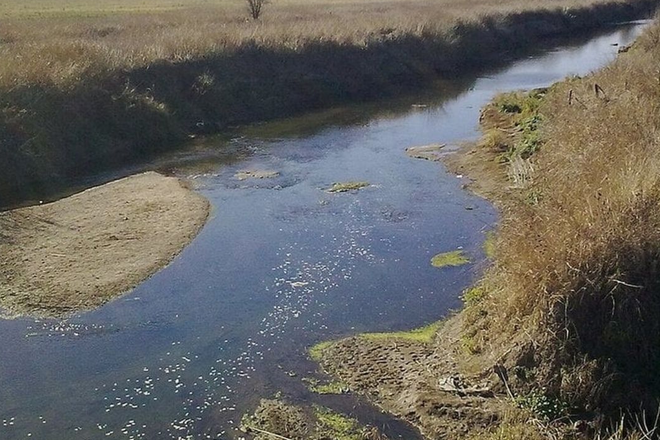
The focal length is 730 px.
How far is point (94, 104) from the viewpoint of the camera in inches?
884

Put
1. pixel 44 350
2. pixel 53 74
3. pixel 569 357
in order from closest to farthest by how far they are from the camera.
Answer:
pixel 569 357 < pixel 44 350 < pixel 53 74

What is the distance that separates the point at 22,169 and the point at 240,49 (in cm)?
1310

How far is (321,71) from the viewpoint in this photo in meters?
32.0

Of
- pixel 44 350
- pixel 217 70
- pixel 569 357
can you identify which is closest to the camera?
pixel 569 357

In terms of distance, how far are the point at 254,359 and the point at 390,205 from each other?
292 inches

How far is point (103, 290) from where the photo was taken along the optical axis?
12.1 metres

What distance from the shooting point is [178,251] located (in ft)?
45.4

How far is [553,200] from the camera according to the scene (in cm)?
1070

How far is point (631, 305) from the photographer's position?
839 centimetres

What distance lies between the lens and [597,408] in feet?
26.4

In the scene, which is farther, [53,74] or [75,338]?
[53,74]

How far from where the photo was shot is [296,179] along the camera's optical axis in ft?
62.7

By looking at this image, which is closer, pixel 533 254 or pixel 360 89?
pixel 533 254

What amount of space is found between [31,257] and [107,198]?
3.61 metres

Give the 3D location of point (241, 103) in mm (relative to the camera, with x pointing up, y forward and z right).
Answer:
(4404, 27865, -3357)

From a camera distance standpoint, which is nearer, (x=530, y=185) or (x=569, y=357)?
(x=569, y=357)

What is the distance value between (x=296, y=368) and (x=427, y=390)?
1.83 metres

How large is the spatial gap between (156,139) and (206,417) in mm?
16218

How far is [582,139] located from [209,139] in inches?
547

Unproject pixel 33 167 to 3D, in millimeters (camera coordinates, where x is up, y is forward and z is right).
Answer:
(1373, 19039, -7726)

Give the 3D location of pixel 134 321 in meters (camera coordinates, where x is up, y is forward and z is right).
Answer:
(-1.53, 11.10, -2.97)

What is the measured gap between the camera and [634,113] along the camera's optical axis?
13.9m
